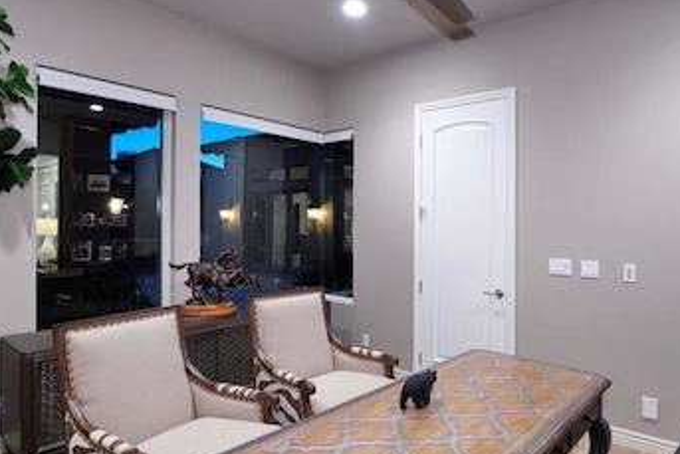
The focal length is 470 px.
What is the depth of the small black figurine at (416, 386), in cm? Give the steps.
Edge pixels: (429, 367), (417, 409)
Actual span ~ 16.2 cm
Span in pixels = sqrt((429 - 417)**2 + (409 - 367)**2) = 44 px
Distance from the camera = focal length * actual span / span in pixels = 470 * 16.2 / 44 = 173.0 cm
